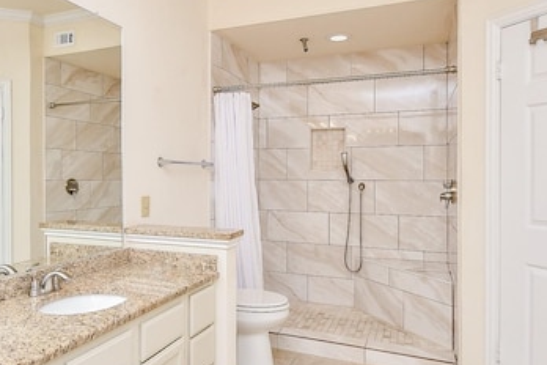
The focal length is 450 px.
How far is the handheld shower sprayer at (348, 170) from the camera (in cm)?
404.3
